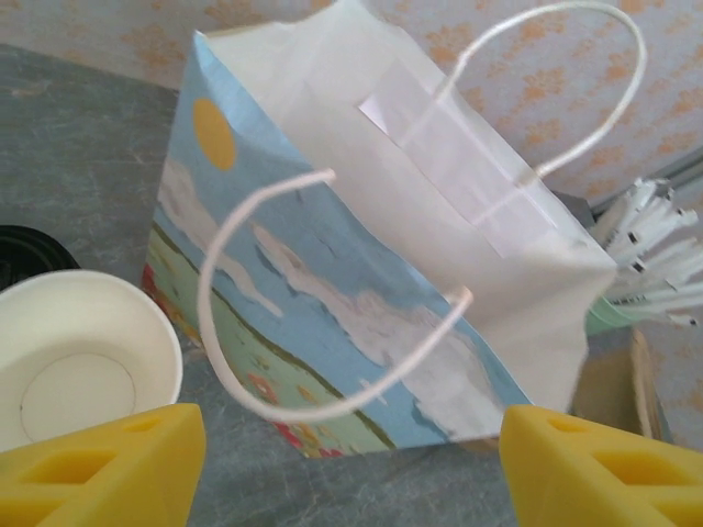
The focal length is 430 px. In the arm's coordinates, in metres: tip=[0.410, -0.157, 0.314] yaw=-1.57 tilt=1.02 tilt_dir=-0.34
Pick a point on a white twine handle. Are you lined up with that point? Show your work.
White twine handle: pixel (343, 406)
Spot straight below the gripper: (166, 470)
Offset right in the image ≈ 0.017 m
Offset up in the image ≈ 0.011 m
Image right, in the arm's axes = (cos(yaw), sin(yaw)) = (cos(-1.57), sin(-1.57)) = (0.001, -1.000)
Image up, in the arm's axes = (-sin(yaw), cos(yaw)) = (1.000, 0.001)
Move = offset right * image right + offset up * image up = 0.017 * (0.001, -1.000) + 0.011 * (1.000, 0.001) = (0.011, -0.017) m
Goal = tip + move = (0.410, -0.157) + (0.011, -0.017) = (0.421, -0.174) m
Distance to move = sqrt(0.011^2 + (-0.017)^2) = 0.02025 m
Lined up (within 0.02 m)? 0.02025 >= 0.02, so no
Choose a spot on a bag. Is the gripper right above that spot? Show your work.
Bag: pixel (319, 310)
Spot straight below the gripper: (166, 470)
Offset right in the image ≈ 0.033 m
Offset up in the image ≈ 0.066 m
Image right, in the arm's axes = (cos(yaw), sin(yaw)) = (cos(-1.57), sin(-1.57)) = (0.001, -1.000)
Image up, in the arm's axes = (-sin(yaw), cos(yaw)) = (1.000, 0.001)
Move = offset right * image right + offset up * image up = 0.033 * (0.001, -1.000) + 0.066 * (1.000, 0.001) = (0.066, -0.033) m
Goal = tip + move = (0.410, -0.157) + (0.066, -0.033) = (0.476, -0.190) m
Distance to move = sqrt(0.066^2 + (-0.033)^2) = 0.074 m
Lined up (within 0.02 m)? 0.074 >= 0.02, so no
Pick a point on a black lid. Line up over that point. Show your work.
Black lid: pixel (30, 253)
Spot straight below the gripper: (166, 470)
Offset right in the image ≈ -0.120 m
Offset up in the image ≈ 0.130 m
Image right, in the arm's axes = (cos(yaw), sin(yaw)) = (cos(-1.57), sin(-1.57)) = (0.001, -1.000)
Image up, in the arm's axes = (-sin(yaw), cos(yaw)) = (1.000, 0.001)
Move = offset right * image right + offset up * image up = -0.120 * (0.001, -1.000) + 0.130 * (1.000, 0.001) = (0.130, 0.120) m
Goal = tip + move = (0.410, -0.157) + (0.130, 0.120) = (0.540, -0.037) m
Distance to move = sqrt(0.130^2 + 0.120^2) = 0.177 m
Lined up before the move (within 0.02 m)? 0.177 >= 0.02, so no
